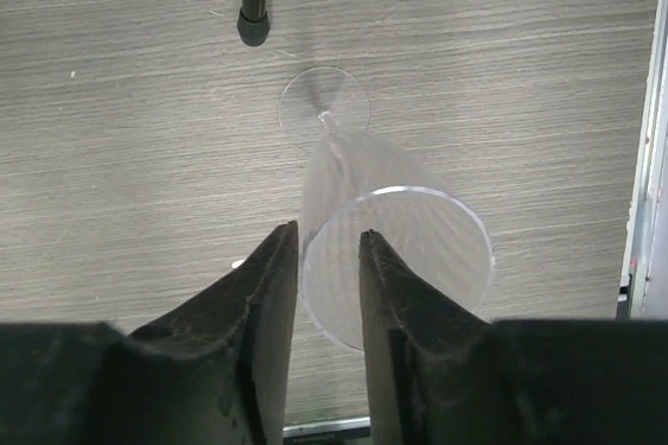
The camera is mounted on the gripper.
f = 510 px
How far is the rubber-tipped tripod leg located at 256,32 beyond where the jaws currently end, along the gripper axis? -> In the gripper's forward direction, the gap from the tips to the rubber-tipped tripod leg located at 256,32 measures 0.175 m.
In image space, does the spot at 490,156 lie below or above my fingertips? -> The spot at 490,156 appears above the fingertips in the image.
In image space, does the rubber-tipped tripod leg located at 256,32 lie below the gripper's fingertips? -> No.
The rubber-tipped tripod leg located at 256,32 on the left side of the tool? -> Yes
